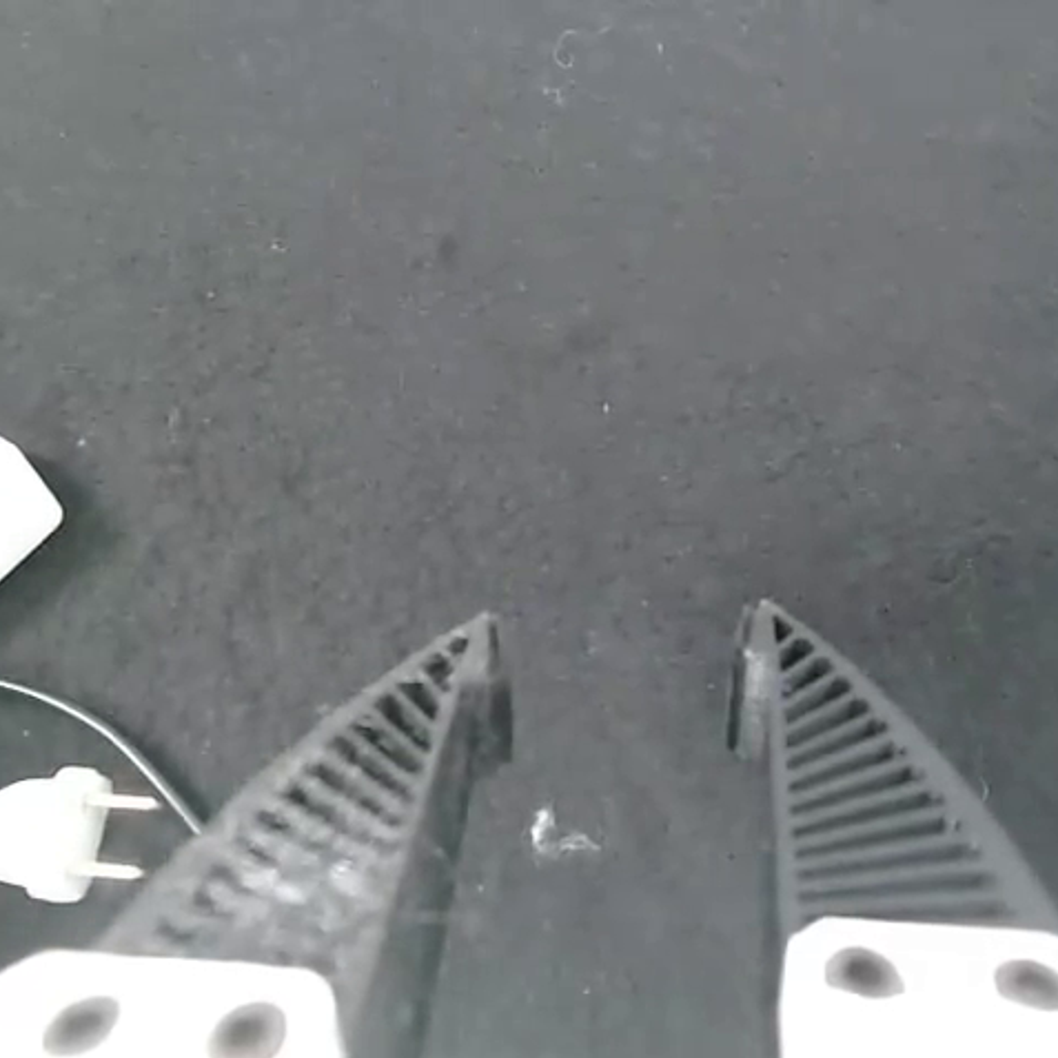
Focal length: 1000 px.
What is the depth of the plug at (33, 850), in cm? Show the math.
True size ≈ 2.3 cm
Opposite edges: (20, 781), (44, 901)
Size in pixels = √((44 − 20)² + (901 − 781)²) = 122 px
Depth = focal length × true size / size in pixels = 1000 × 2.3 / 122 = 18.9 cm
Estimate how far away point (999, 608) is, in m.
0.187
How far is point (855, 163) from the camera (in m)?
0.233
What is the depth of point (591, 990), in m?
0.173
